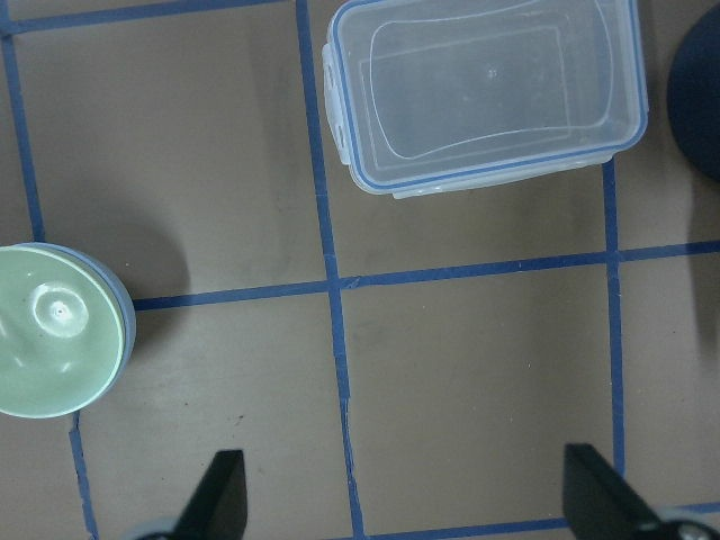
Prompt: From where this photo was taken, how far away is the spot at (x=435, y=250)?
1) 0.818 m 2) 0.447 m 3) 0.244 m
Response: 2

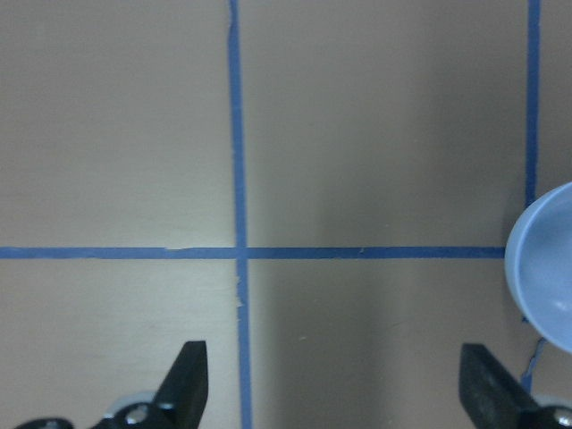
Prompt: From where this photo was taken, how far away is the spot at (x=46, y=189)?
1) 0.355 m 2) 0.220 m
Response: 1

